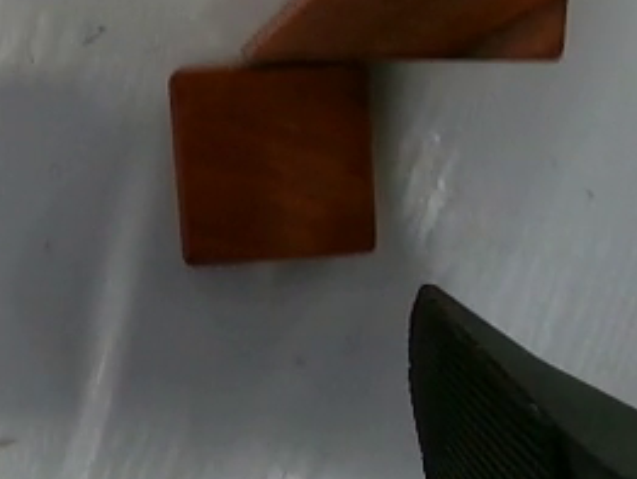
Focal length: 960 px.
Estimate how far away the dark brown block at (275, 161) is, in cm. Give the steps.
Actual size ≈ 2.9 cm
Edge pixels: (176, 167), (371, 157)
Size in the image = √((371 − 176)² + (167 − 157)²) = 195 px
Depth = focal length × actual size ÷ size in the image = 960 × 2.9 ÷ 195 = 14.3 cm
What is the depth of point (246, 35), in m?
0.153
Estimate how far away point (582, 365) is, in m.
0.165
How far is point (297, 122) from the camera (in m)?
0.141
